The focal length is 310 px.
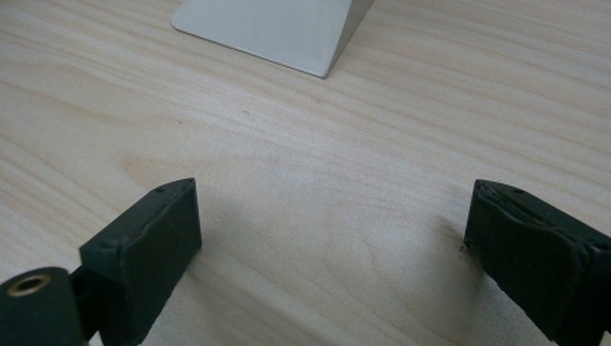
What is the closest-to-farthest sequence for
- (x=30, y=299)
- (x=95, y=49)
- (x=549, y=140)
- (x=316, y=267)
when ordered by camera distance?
(x=30, y=299) → (x=316, y=267) → (x=549, y=140) → (x=95, y=49)

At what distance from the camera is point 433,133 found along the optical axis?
0.401ft

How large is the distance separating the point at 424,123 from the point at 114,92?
12.9 centimetres

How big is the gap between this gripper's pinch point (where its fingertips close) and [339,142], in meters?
0.022

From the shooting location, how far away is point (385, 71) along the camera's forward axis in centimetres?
13.8

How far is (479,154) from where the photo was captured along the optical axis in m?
0.117

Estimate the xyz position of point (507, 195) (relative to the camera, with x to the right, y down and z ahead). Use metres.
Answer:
(0.050, 0.005, 0.077)

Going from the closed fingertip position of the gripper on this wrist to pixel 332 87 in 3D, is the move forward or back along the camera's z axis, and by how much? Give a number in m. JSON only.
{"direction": "forward", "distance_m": 0.021}

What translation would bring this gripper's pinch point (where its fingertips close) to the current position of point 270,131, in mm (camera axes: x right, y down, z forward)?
(-22, -25, 10)

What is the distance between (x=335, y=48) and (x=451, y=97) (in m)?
0.054

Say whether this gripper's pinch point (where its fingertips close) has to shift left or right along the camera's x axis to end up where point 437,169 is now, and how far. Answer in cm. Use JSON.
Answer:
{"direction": "right", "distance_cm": 4.0}

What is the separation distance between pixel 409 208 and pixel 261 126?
0.063m

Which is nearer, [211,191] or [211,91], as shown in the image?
[211,191]

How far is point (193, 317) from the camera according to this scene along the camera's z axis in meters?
0.090

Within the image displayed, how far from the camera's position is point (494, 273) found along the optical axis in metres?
0.078

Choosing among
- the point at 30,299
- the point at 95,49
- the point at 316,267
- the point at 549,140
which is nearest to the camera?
the point at 30,299

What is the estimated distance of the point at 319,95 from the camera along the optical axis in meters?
0.131

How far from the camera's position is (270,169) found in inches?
4.49

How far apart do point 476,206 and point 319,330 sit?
0.055 metres

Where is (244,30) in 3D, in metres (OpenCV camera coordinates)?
(-0.028, -0.068, 0.148)

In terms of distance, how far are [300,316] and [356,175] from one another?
51mm

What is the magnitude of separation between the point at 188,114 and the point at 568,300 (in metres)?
0.127

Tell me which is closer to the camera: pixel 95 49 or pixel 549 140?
pixel 549 140

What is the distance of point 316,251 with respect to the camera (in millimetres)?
100

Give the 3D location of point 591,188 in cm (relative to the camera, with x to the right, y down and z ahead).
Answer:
(10.3, 0.5, 11.1)

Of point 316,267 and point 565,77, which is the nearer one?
point 316,267

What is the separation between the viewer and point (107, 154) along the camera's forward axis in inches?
4.59
